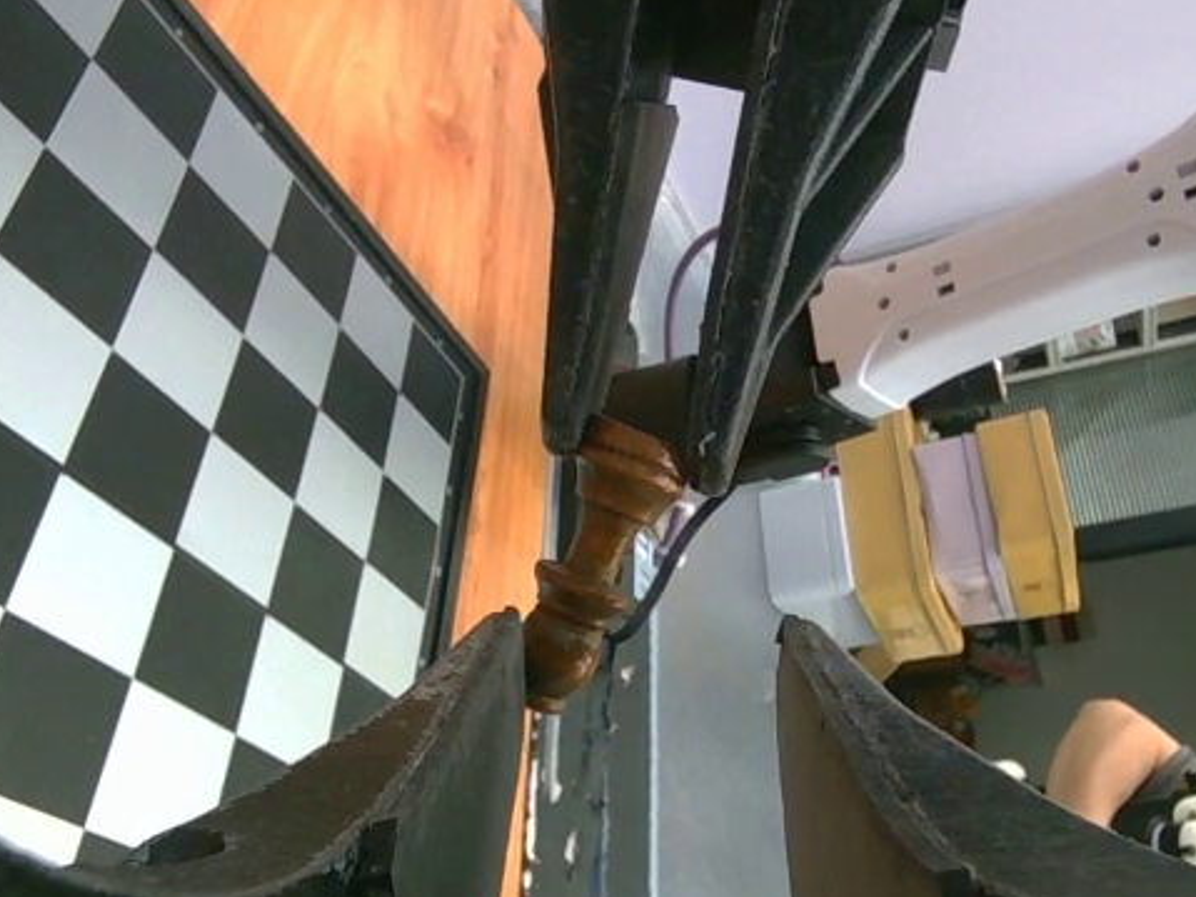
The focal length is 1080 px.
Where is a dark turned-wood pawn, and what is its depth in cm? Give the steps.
Pixel: (630, 480)
Endpoints: (535, 708), (645, 432)
Size in the image = √((645 - 535)² + (708 - 432)²) = 297 px
Real size ≈ 4.1 cm
Depth = focal length × real size / size in the image = 1080 × 4.1 / 297 = 14.9 cm
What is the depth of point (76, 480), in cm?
24.7
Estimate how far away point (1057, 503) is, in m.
0.83
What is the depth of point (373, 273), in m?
0.39
